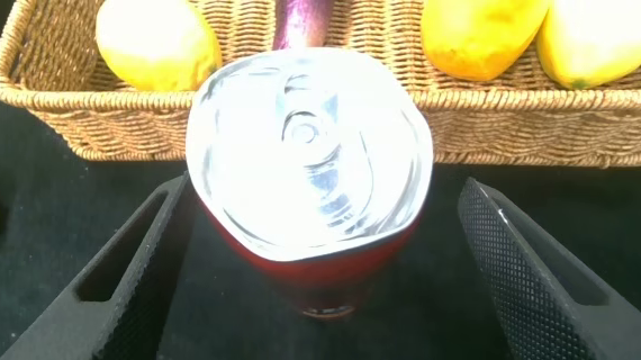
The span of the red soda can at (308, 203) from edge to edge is 0.055 m.
